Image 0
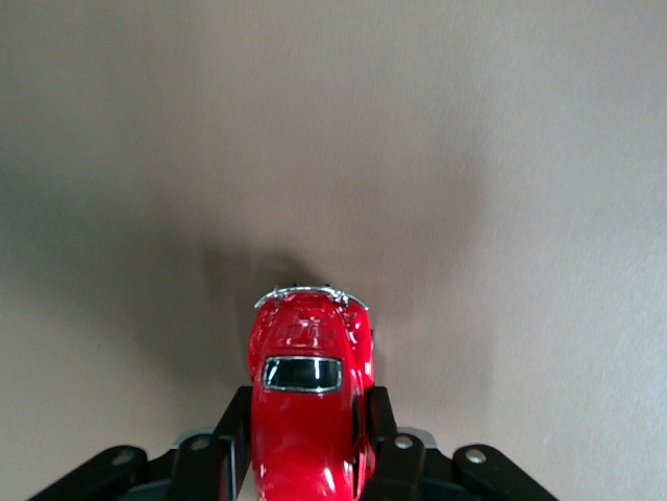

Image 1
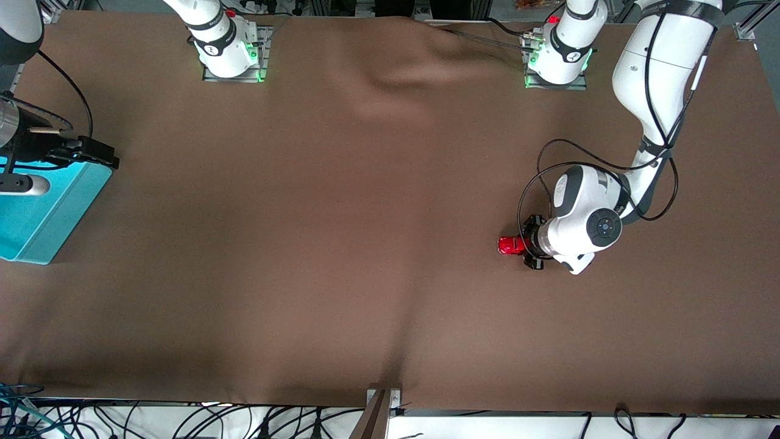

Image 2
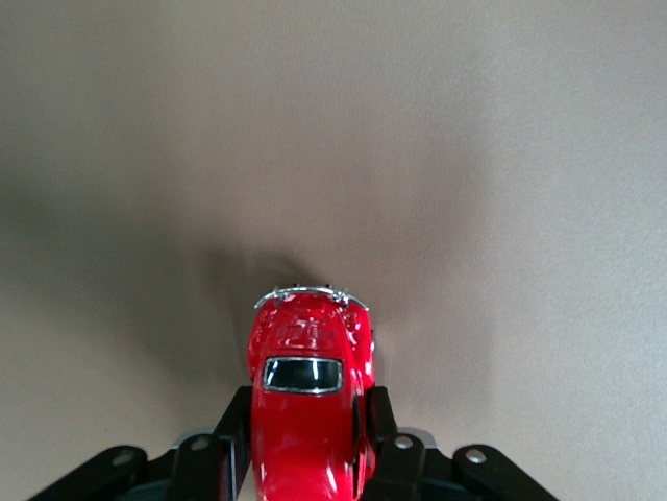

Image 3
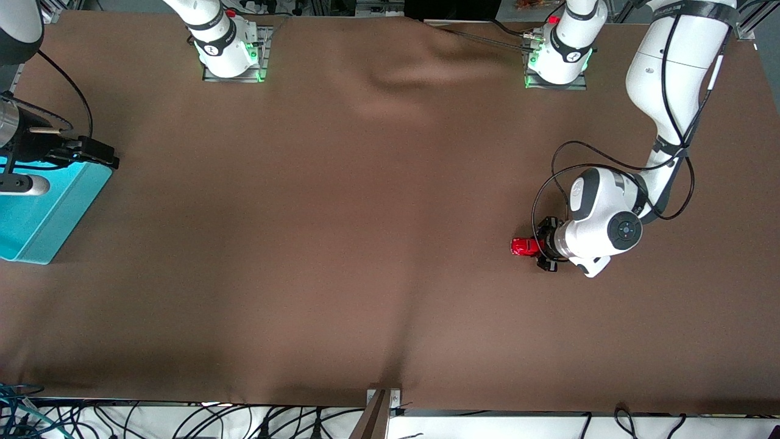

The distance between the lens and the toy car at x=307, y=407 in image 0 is 4.9 inches.
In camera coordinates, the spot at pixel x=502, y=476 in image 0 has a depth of 3.9 inches.
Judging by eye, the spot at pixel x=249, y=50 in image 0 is 5.4 inches from the camera.
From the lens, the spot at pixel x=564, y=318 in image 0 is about 5.5 inches away.
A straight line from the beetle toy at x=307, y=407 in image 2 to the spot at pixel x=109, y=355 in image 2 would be 4.1 inches long.
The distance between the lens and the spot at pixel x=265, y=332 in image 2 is 5.3 inches.
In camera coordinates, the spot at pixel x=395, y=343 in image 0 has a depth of 6.0 inches.
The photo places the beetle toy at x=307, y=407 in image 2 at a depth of 4.9 inches.
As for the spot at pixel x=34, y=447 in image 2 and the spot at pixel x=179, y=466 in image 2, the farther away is the spot at pixel x=34, y=447 in image 2.
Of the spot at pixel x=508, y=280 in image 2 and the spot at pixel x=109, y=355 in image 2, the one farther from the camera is the spot at pixel x=109, y=355 in image 2.
